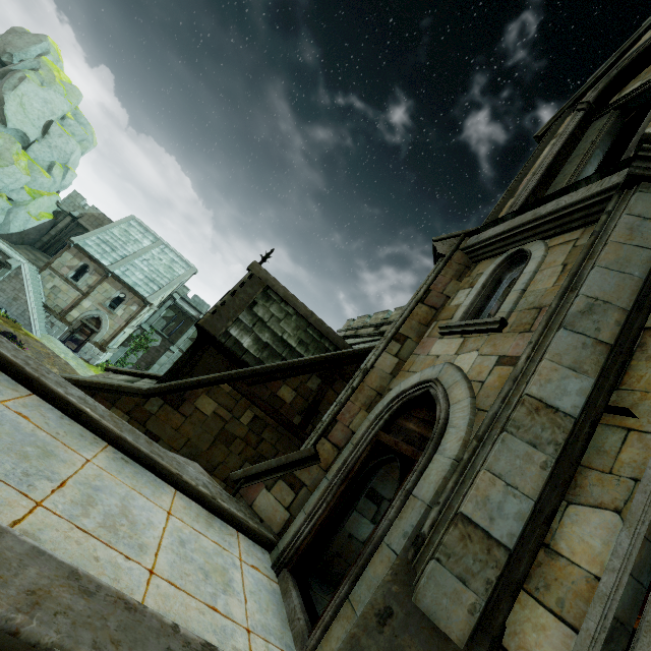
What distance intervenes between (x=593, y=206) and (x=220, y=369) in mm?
10013

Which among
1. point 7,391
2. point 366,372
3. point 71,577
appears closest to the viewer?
point 71,577

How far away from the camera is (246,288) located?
11.8m

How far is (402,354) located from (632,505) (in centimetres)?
438

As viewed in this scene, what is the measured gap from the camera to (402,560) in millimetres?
3119

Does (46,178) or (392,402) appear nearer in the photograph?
(392,402)

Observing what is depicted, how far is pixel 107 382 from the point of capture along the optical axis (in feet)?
28.8

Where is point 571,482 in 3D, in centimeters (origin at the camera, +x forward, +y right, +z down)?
(309, 233, 149)

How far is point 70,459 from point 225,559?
247 cm

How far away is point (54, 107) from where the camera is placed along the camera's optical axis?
103 ft

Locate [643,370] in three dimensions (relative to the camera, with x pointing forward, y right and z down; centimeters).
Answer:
(348, 340, 48)

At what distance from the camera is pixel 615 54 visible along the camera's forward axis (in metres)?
9.15

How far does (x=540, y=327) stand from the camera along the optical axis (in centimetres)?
390

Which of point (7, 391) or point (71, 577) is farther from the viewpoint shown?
point (7, 391)

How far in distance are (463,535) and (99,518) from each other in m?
3.78

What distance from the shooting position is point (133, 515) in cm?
402

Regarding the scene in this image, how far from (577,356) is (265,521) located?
563 centimetres

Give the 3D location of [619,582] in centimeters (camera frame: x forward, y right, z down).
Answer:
(251, 227, 198)

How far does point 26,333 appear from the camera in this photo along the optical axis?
83.9 ft

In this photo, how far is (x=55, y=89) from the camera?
31.5 meters

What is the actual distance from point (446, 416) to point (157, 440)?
821cm

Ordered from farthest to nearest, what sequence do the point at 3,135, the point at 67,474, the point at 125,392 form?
the point at 3,135
the point at 125,392
the point at 67,474

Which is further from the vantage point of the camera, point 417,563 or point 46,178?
point 46,178
